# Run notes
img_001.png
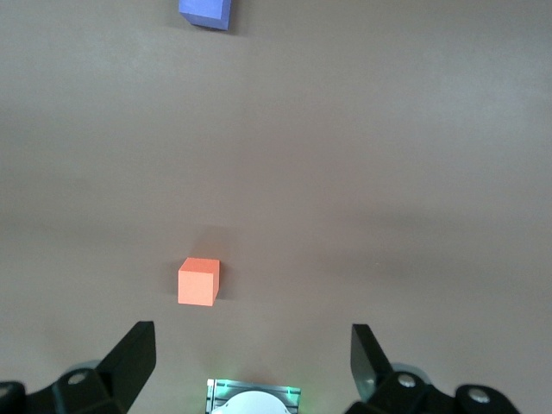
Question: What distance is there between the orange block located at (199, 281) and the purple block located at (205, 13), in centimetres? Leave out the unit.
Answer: 41.6

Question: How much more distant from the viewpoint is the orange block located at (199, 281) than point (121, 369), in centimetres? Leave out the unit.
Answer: 45.7

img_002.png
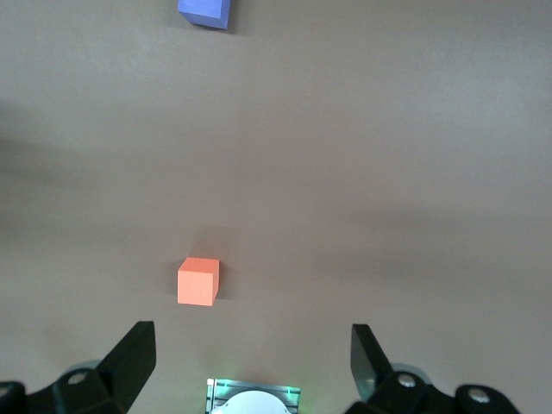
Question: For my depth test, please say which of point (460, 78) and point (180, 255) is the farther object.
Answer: point (180, 255)

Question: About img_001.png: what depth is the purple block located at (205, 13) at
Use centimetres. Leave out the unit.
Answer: 46.6

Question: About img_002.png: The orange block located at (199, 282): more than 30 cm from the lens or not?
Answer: Yes.

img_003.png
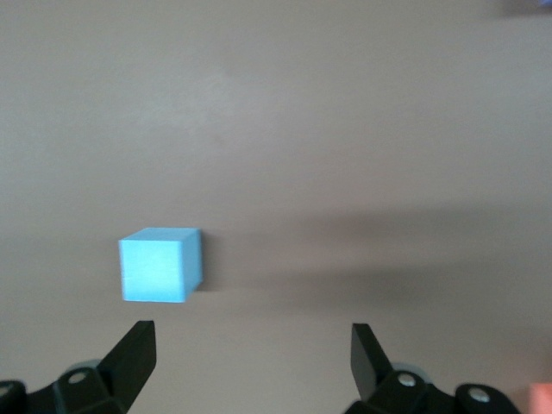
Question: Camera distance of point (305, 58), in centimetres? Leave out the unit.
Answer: 33.7

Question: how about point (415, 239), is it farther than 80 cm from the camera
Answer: No.

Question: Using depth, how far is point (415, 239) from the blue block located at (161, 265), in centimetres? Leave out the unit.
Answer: 26.1

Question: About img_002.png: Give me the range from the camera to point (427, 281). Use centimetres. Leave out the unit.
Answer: 63.5

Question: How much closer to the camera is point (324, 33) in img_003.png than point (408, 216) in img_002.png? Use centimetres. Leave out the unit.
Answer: 26.9

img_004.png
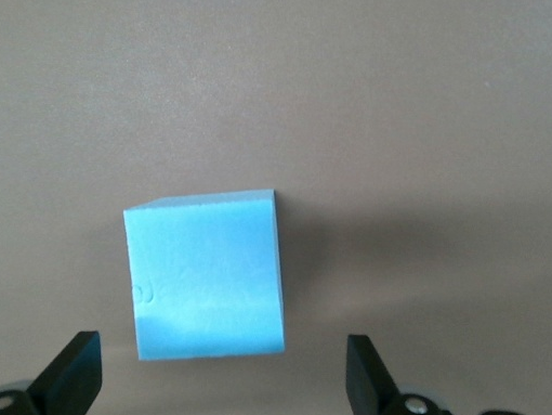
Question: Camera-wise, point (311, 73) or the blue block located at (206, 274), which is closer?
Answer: blue block located at (206, 274)

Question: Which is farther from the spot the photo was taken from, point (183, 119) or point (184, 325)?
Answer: point (183, 119)

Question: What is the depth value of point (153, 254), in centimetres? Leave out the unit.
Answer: 16.0

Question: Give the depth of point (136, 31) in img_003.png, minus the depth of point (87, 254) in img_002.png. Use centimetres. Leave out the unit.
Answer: -27.9

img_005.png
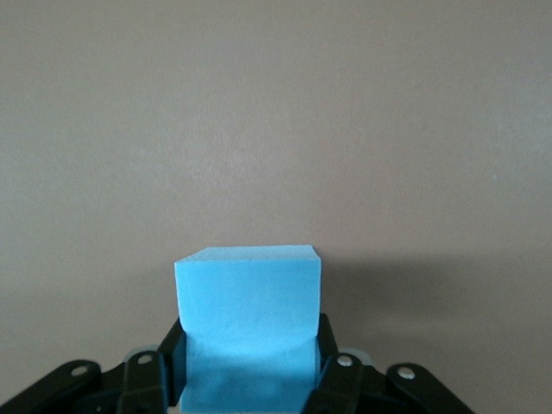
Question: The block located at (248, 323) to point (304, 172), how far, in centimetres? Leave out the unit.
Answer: 9.6

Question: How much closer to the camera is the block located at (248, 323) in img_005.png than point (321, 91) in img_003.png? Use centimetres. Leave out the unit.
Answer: 20.9

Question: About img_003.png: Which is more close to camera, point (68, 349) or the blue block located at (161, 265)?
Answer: blue block located at (161, 265)

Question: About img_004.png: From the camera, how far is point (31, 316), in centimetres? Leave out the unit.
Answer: 22.9

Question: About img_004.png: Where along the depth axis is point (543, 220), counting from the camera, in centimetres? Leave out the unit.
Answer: 22.4

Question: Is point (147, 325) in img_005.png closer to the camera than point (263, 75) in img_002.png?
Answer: Yes.

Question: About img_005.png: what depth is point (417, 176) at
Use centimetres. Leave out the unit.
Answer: 19.5

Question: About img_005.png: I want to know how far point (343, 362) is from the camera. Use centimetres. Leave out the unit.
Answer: 11.3

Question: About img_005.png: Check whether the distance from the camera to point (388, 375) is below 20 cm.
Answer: Yes.

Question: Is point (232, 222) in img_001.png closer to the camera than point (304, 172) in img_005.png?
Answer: No.

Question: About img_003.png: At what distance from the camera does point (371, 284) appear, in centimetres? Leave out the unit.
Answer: 36.7

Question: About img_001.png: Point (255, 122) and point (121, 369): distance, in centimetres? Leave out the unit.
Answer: 48.7

